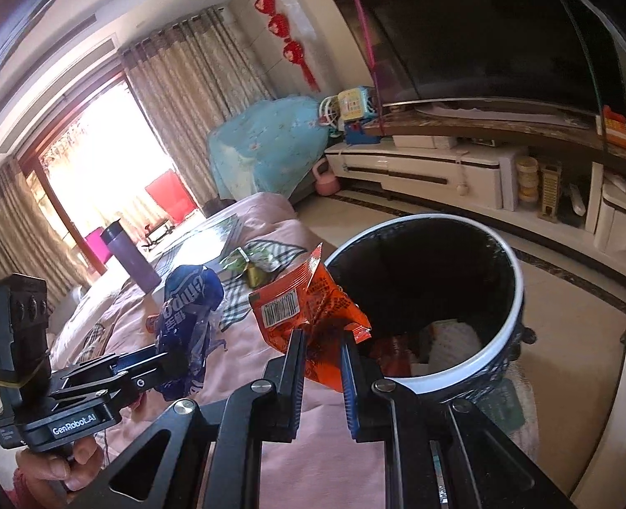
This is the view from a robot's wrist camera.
[request] Let me know the depth of the point at (443, 196). Report lengths in millimetres.
[reply] 959 millimetres
[request] Camera distance of the point at (267, 246) (millimetres)?
[reply] 408 millimetres
[request] Along the viewing direction, how far away is the point at (184, 405) (millimetres)?
[reply] 61 millimetres
[request] From the camera's point of view, is the point at (133, 167) more than 1600 millimetres away?
[reply] yes
[request] Tell me how far into the scene the point at (117, 179) sits, measured from the camera. Report lengths in millimetres.
[reply] 2491 millimetres
[request] distance camera the point at (462, 356)
Report lengths in millimetres.
[reply] 200 millimetres
